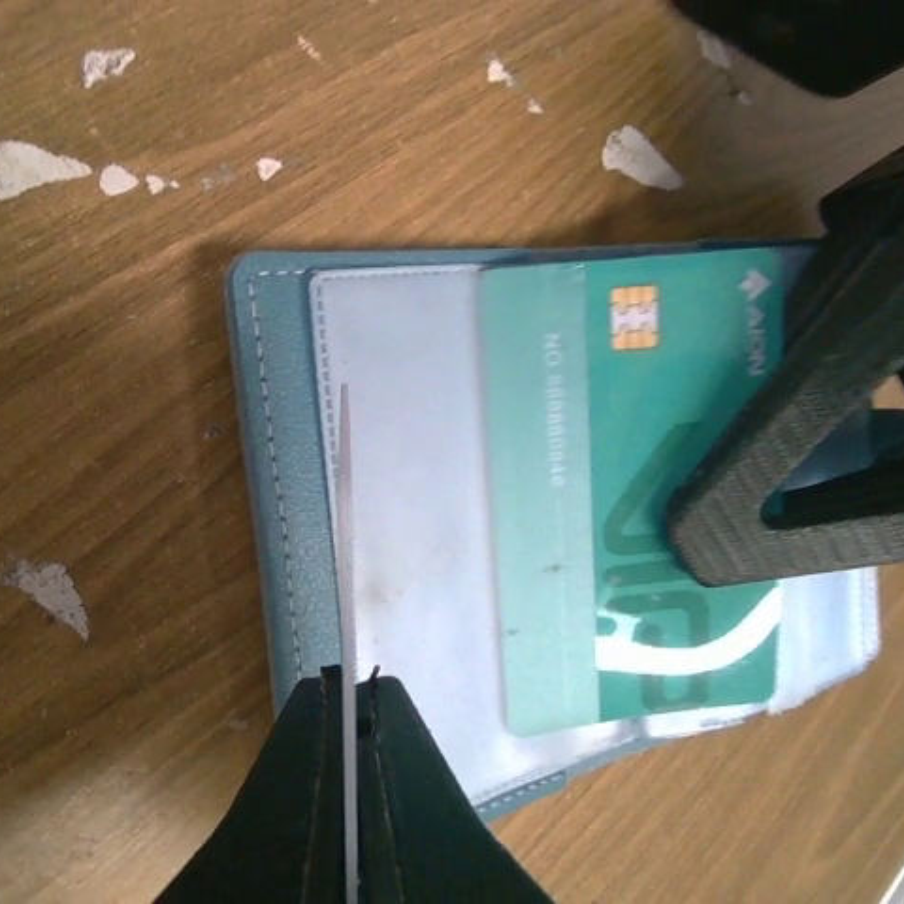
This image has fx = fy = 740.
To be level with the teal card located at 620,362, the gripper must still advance 5.2cm.
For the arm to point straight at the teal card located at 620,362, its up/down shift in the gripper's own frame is 3.2cm up.
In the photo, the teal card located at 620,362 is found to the right of the gripper.
